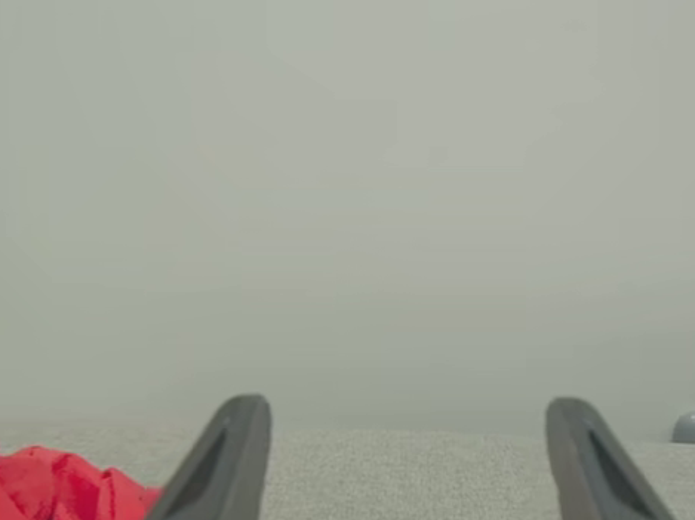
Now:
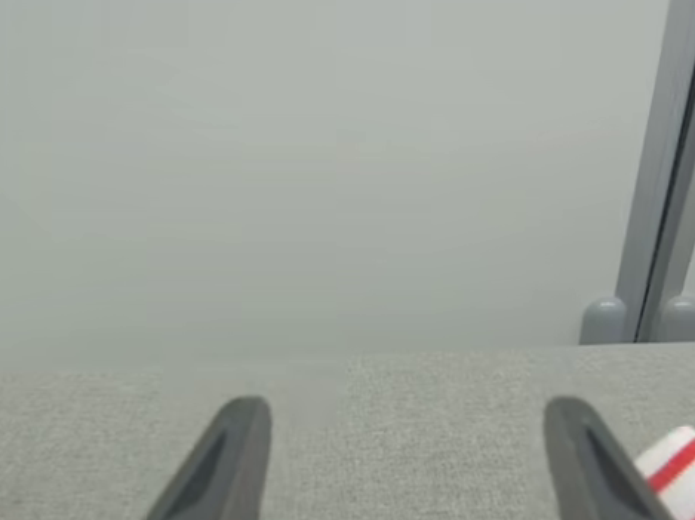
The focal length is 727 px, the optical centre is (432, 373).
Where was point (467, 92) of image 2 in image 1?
[582, 223]
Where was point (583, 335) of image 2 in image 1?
[674, 439]
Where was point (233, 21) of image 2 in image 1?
[393, 156]
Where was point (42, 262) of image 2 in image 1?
[208, 339]
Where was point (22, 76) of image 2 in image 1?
[220, 188]
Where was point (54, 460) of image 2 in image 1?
hidden
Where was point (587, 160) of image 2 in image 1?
[685, 287]
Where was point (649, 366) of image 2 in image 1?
out of view
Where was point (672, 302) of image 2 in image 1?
out of view
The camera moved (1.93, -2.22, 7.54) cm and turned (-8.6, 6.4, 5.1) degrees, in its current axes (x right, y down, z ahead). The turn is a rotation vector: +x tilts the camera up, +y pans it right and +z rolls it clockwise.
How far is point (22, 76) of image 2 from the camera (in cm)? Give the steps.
Same point in image 1: (220, 188)
Lens distortion: too large to triangulate
Depth: about 51.0 cm
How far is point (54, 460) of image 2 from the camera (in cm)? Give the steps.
Same point in image 1: hidden, so can't triangulate
Depth: about 27.7 cm
